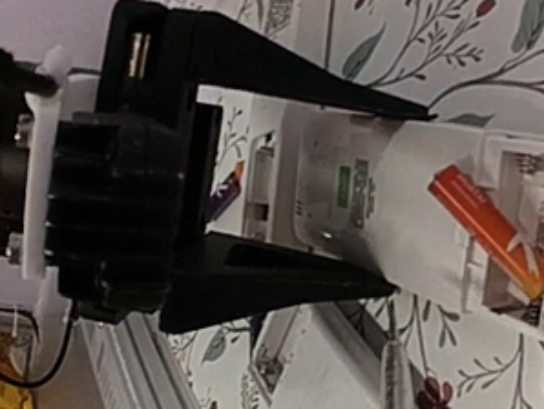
Guess how far point [57, 61] is from the lens. Answer in cm. No need to be exact. Say it as you would aloud.
fourteen centimetres

Which is further off, point [533, 331] or point [229, 393]?
point [229, 393]

Which is at a greater distance from the camera, point [207, 33] or point [265, 384]?
point [265, 384]

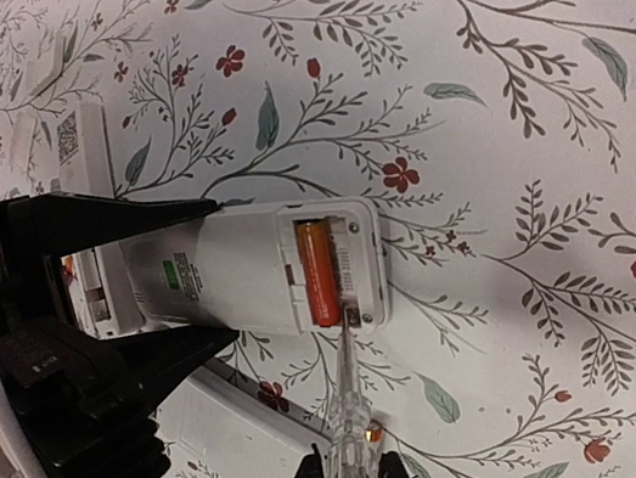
Guess how far point [179, 308] is from the lens. Answer in cm. No need to be exact. Say it as you would aloud.
twenty centimetres

Which is further off, point [11, 164] or point [472, 41]?
point [11, 164]

Which is at a greater distance from the camera, point [12, 41] or point [27, 269]?
point [12, 41]

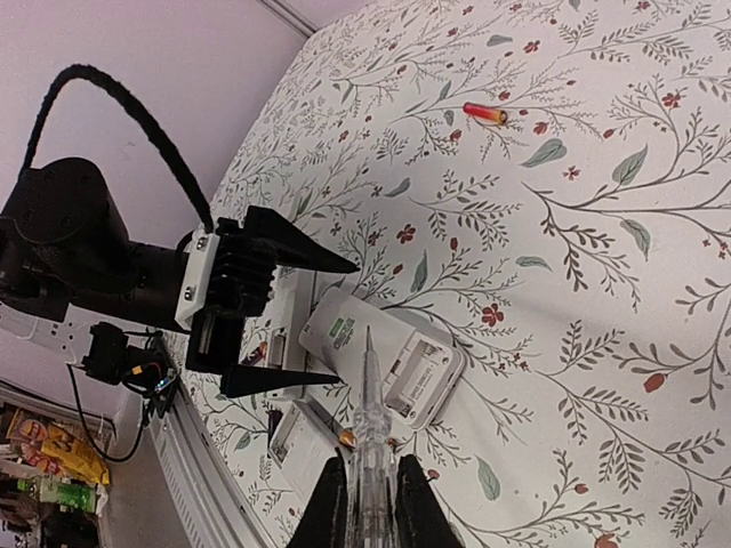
Guess how far point [571, 187] is from the lens. Answer in cm. No need to be exact. Say it as you would aloud.
twenty-one centimetres

Which is further off, point [641, 296] or point [617, 78]?
point [617, 78]

Which is at a greater distance from the camera, point [554, 198] or point [312, 509]?
point [554, 198]

